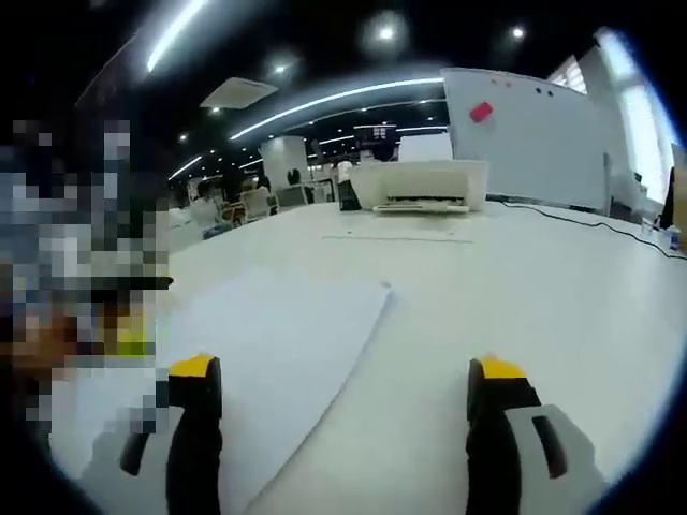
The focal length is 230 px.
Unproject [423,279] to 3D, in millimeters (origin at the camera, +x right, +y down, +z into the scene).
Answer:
(86, 21, 234)

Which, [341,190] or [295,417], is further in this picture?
[341,190]

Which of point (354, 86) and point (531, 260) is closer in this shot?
point (531, 260)

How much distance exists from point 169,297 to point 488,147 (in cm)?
109.6

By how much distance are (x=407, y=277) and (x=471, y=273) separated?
78 millimetres

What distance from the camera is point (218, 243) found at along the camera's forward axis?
55.9 cm

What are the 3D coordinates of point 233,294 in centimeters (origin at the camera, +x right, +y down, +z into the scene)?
(-13.7, 4.2, 25.2)

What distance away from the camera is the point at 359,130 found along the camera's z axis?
8.747ft

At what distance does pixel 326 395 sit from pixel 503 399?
0.094m

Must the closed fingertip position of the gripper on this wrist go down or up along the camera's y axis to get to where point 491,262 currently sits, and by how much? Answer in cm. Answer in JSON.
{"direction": "up", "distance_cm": 5.3}

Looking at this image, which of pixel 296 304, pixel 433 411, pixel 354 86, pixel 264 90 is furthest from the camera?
pixel 354 86

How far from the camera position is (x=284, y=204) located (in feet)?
9.744

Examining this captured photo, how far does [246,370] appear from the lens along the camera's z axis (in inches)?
5.30

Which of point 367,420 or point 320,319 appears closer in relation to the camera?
point 367,420

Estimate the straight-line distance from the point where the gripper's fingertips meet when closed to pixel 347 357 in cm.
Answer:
2.0

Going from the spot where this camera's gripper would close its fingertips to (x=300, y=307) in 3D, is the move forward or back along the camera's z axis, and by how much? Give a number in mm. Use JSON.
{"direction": "forward", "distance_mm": 83}

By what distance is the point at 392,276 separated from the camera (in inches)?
9.91

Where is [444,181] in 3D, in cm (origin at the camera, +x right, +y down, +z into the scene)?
(28.5, -22.4, 56.9)

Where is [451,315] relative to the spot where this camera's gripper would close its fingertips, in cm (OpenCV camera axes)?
(7.6, -1.0, 3.9)

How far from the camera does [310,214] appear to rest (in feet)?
2.597

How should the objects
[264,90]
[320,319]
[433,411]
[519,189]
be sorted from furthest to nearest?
1. [264,90]
2. [519,189]
3. [320,319]
4. [433,411]

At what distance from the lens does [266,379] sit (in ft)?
0.417

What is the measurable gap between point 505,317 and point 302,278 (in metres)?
0.226

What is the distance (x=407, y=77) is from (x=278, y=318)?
13.961 feet

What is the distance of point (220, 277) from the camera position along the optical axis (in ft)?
1.022

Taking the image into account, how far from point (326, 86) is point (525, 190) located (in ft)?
12.362

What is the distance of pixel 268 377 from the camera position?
0.129 m
